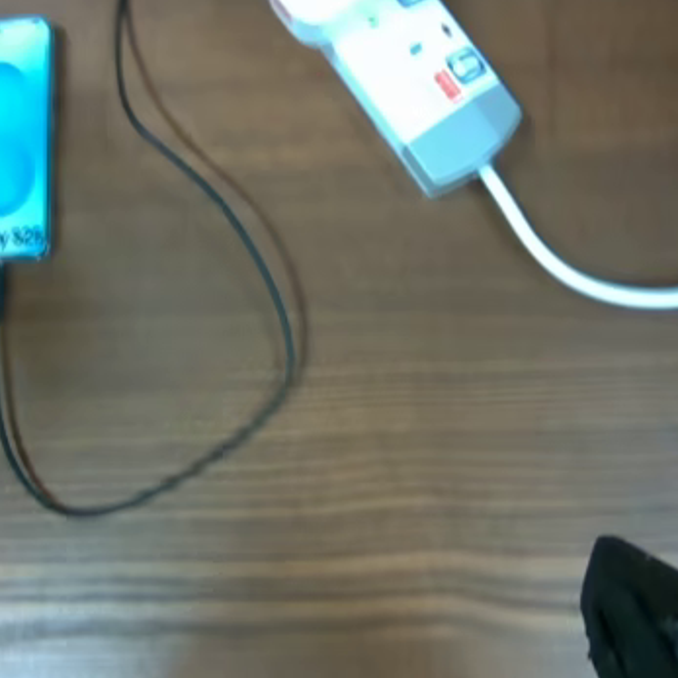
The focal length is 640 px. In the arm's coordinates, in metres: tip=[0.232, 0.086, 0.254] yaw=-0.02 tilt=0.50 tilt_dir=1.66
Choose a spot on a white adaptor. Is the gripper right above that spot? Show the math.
White adaptor: at (426, 86)
Going straight down, the gripper lands at: (310, 424)
Gap right in the picture ≈ 0.063 m
Gap up in the picture ≈ 0.183 m
Picture right, in the arm's axes = (cos(yaw), sin(yaw)) = (cos(-0.02), sin(-0.02)) = (1.000, -0.020)
Picture up, in the arm's axes = (-sin(yaw), cos(yaw)) = (0.020, 1.000)
Move = gap right × picture right + gap up × picture up = 0.063 × (1.000, -0.020) + 0.183 × (0.020, 1.000) = (0.067, 0.182) m
Target = tip + move = (0.232, 0.086) + (0.067, 0.182) = (0.299, 0.268) m
Length of the move = √(0.067² + 0.182²) = 0.194 m
Lined up (within 0.02 m)? 0.194 ≥ 0.02, so no
